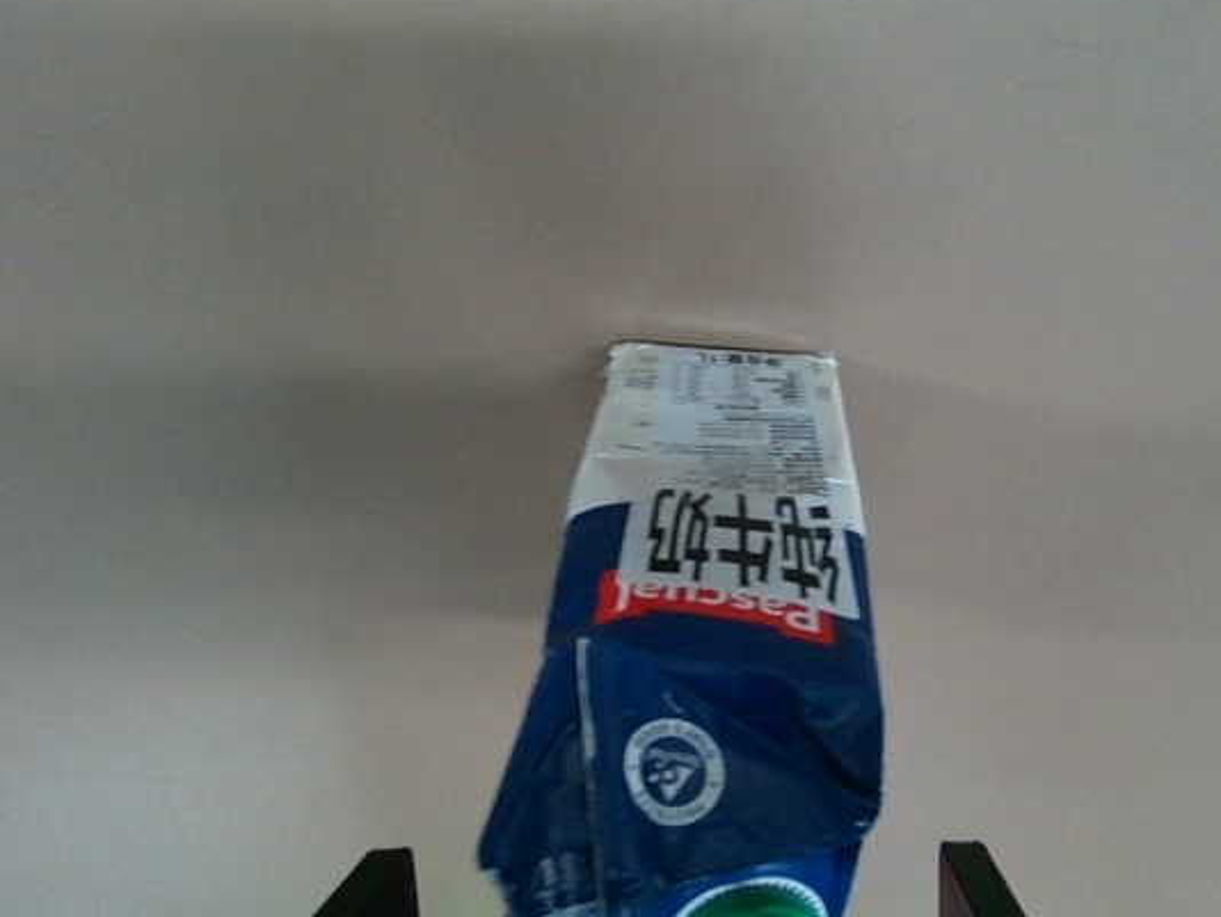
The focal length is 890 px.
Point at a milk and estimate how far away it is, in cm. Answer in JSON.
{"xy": [714, 648], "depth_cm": 16.3}
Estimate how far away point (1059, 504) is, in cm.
33.2
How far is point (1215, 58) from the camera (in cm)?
25.0
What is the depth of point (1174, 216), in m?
0.28
